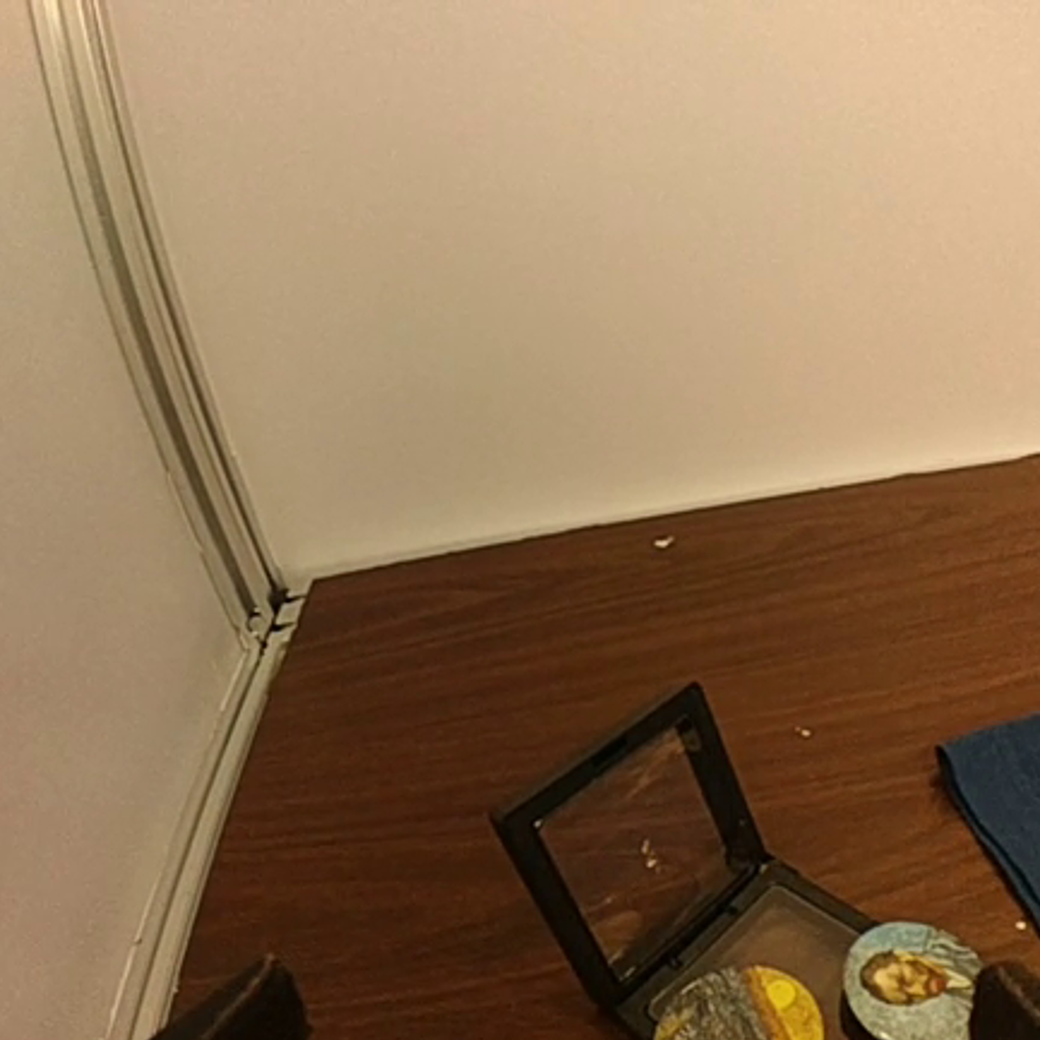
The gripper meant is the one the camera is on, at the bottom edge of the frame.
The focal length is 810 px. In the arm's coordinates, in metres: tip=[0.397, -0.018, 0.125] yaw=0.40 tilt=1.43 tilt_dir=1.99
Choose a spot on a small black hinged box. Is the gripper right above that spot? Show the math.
Small black hinged box: pixel (652, 877)
Where the gripper would land: below the picture
Error right in the picture ~ -0.007 m
Error up in the picture ~ 0.091 m
Picture right, in the arm's axes = (cos(yaw), sin(yaw)) = (cos(0.40), sin(0.40)) = (0.921, 0.389)
Picture up, in the arm's axes = (-sin(yaw), cos(yaw)) = (-0.389, 0.921)
Move = error right * picture right + error up * picture up = -0.007 * (0.921, 0.389) + 0.091 * (-0.389, 0.921) = (-0.042, 0.081) m
New position = tip + move = (0.397, -0.018) + (-0.042, 0.081) = (0.355, 0.063) m
Length of the move = sqrt((-0.042)**2 + 0.081**2) = 0.091 m
Lined up (within 0.02 m)? 0.091 >= 0.02, so no
